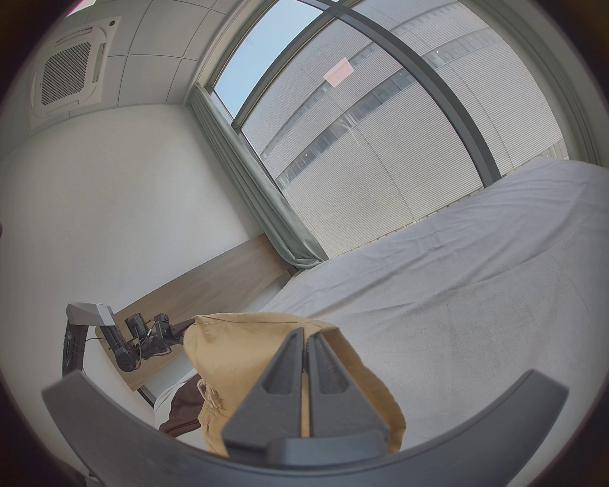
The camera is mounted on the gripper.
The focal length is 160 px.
Q1. Estimate depth: point (x=276, y=104). (Unit: millimeters) Spell it out.
A1. one thousand one hundred forty-seven millimetres

Q2. how much deeper in the frame is point (x=349, y=165) than point (x=390, y=376)
(Unit: millimeters) Spell it out.
A2. eight hundred fifty-three millimetres

Q3. So which is further, point (x=267, y=195) or point (x=332, y=311)?
A3. point (x=267, y=195)

